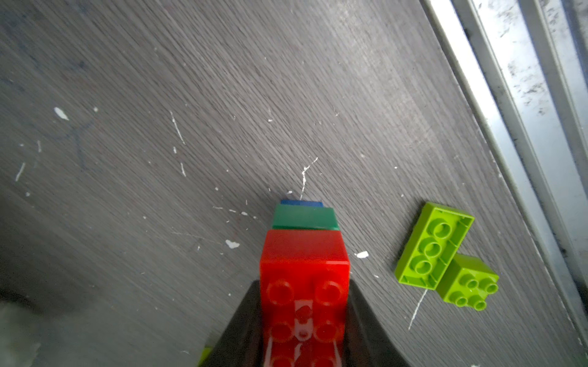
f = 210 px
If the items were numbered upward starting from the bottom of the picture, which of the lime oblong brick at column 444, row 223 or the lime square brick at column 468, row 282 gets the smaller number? the lime square brick
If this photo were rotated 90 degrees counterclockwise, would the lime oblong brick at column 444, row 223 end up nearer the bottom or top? top
